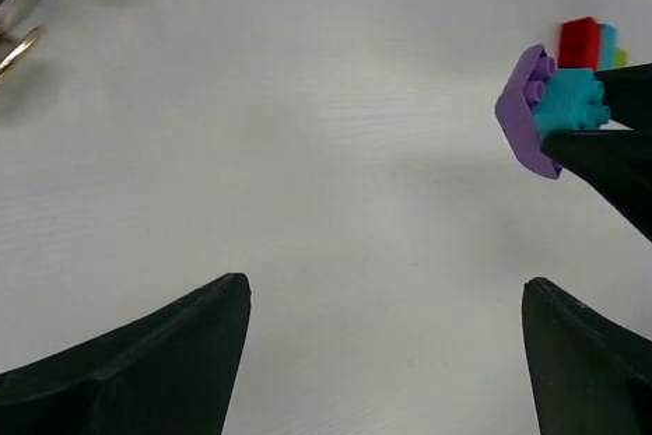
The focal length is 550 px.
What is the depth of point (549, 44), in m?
0.469
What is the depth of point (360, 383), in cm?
38.5
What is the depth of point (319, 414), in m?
0.369
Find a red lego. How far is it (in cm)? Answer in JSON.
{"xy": [579, 35], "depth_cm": 45.7}
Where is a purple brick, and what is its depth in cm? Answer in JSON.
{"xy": [523, 91], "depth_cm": 24.8}
